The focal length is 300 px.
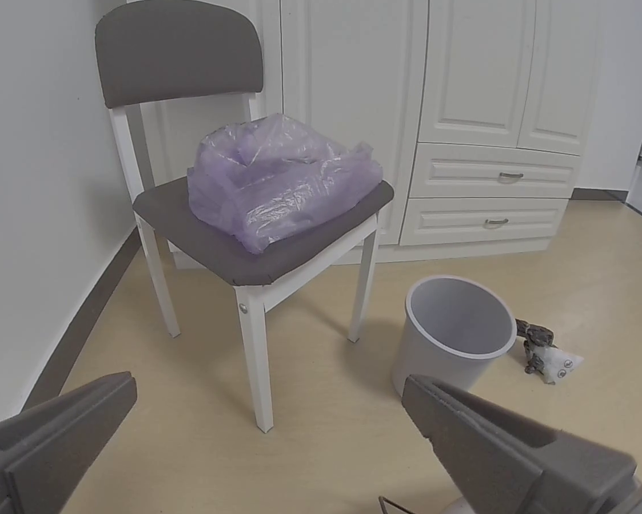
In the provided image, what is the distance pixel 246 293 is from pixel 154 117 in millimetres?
641

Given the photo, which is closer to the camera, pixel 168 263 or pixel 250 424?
pixel 250 424

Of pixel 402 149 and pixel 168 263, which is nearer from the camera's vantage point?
pixel 402 149

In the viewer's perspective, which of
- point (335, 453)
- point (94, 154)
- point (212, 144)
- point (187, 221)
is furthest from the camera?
point (94, 154)

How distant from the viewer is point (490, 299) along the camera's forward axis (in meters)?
0.615

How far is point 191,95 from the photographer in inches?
20.27

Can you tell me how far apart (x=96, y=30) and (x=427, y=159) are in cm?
90.1

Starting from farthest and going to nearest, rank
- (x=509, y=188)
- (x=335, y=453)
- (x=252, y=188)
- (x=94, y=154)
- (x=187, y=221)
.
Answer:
(x=509, y=188) > (x=94, y=154) > (x=335, y=453) > (x=187, y=221) > (x=252, y=188)

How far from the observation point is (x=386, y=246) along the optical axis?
1.061m

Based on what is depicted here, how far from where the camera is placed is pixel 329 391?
0.665m

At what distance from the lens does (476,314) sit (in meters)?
0.651

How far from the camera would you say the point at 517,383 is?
2.256ft

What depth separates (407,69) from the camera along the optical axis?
0.716 m

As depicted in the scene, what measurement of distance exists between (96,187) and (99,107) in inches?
11.03

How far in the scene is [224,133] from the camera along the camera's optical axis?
0.458 metres

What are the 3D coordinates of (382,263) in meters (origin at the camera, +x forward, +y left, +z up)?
(1.104, -0.226, -0.024)

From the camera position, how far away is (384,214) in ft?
3.204

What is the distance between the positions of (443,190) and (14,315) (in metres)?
1.226

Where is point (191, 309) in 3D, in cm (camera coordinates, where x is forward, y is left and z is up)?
(83.3, 38.4, -16.4)

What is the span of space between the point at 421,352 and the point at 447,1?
873 mm

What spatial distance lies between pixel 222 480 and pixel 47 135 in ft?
2.905

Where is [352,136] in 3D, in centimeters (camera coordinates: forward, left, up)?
(80.5, -9.6, 33.8)

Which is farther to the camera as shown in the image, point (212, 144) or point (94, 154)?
point (94, 154)
